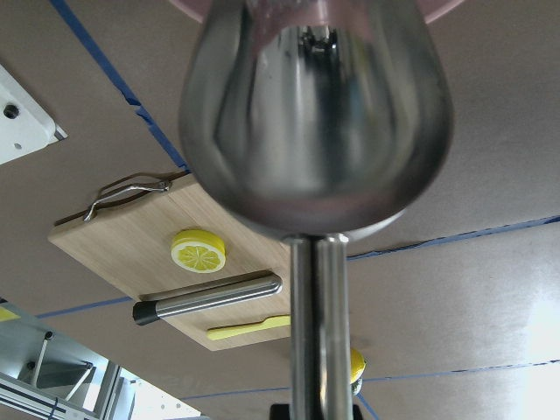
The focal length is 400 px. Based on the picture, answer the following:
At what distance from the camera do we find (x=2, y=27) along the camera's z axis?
297mm

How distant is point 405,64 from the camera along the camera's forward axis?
0.353 ft

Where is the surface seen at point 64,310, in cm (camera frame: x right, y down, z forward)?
(-33.5, 15.7, 62.4)

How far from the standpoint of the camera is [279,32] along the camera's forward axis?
105 millimetres

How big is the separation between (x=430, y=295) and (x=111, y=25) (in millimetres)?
480

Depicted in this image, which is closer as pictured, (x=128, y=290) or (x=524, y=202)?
(x=524, y=202)

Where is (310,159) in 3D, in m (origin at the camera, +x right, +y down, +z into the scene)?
(0.007, -0.012, 0.102)

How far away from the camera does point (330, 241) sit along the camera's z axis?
0.102m

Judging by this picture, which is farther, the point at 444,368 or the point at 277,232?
the point at 444,368

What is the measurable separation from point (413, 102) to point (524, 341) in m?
0.673

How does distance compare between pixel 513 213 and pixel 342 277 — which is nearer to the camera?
pixel 342 277

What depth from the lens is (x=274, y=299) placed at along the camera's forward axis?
0.539 m

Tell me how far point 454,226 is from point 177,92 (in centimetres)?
31.5

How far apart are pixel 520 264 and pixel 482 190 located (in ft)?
0.494

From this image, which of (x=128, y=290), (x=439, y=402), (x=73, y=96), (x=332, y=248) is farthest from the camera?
(x=439, y=402)

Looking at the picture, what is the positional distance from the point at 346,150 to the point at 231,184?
32 mm

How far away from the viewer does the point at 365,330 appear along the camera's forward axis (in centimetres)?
62.7

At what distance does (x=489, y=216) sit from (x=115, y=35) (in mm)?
388

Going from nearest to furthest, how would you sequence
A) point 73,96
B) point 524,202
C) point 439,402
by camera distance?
point 73,96, point 524,202, point 439,402

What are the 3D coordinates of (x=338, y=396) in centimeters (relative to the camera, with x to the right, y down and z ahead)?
(1.4, 4.5, 9.6)

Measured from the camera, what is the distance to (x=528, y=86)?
0.312 meters

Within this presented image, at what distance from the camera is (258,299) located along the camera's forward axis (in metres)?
0.539

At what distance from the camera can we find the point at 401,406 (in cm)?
89.3
